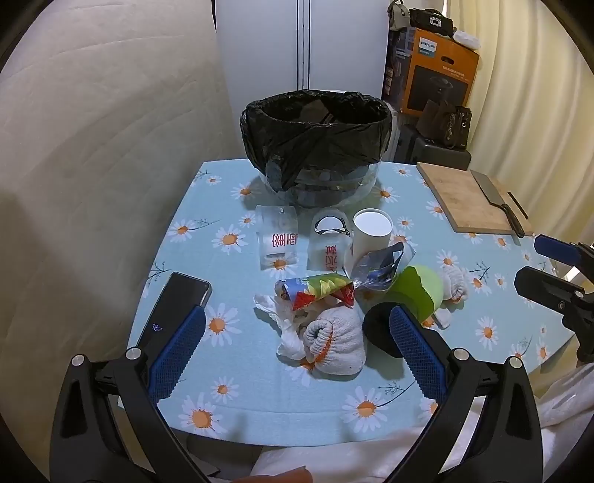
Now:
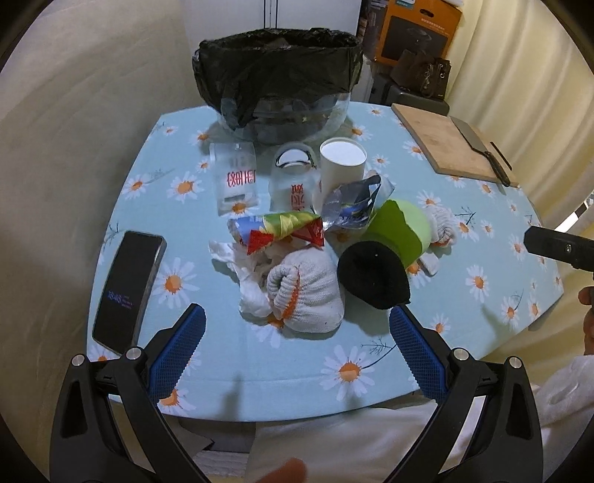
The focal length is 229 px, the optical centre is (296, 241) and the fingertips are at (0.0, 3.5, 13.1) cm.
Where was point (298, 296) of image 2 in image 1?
[330, 345]
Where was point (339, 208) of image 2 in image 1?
[367, 272]
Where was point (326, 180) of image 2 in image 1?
[357, 246]
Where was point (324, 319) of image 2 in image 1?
[349, 364]
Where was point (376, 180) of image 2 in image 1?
[400, 247]
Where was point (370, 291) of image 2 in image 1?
[389, 343]
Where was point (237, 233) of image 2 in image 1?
[285, 293]
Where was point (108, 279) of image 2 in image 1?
[153, 313]
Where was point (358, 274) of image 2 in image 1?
[379, 329]
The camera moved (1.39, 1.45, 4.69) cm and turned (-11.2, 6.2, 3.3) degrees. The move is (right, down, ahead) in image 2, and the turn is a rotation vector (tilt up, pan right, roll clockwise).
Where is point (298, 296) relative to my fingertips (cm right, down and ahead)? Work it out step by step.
Same point in image 1: (330, 345)
Lens distortion: too large to triangulate
Depth by eye ~ 19.0 cm
Right of the camera = (x - centre x) * depth / focal length = (298 - 296) * 19.0 / 229 = 0.2 cm
Down from the camera = (y - centre y) * depth / focal length = (296 - 241) * 19.0 / 229 = 4.6 cm
Offset = (right, down, depth) - fingertips = (0.2, 4.6, 19.0) - (0.0, 3.5, 13.1) = (0.2, 1.1, 5.9) cm
Between the fingers? no
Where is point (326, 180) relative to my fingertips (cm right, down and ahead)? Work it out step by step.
Same point in image 1: (357, 246)
Lens distortion: too large to triangulate
Depth by eye ~ 25.7 cm
Right of the camera ~ 3.5 cm
Down from the camera ~ -7.1 cm
Offset = (right, down, depth) - fingertips = (3.5, -7.1, 25.7) - (0.0, 3.5, 13.1) = (3.5, -10.6, 12.6) cm
Between the fingers? no
